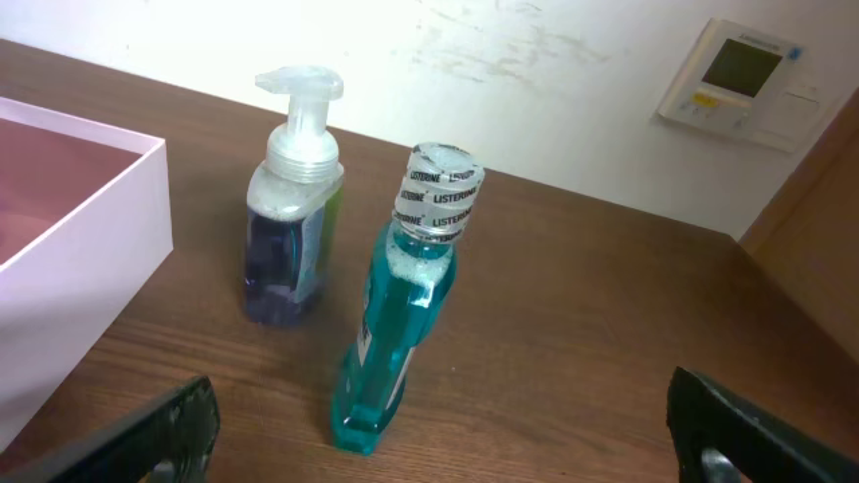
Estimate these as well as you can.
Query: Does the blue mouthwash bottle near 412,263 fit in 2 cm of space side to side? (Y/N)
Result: N
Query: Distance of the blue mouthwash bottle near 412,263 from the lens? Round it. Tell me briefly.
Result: Its depth is about 19 cm.
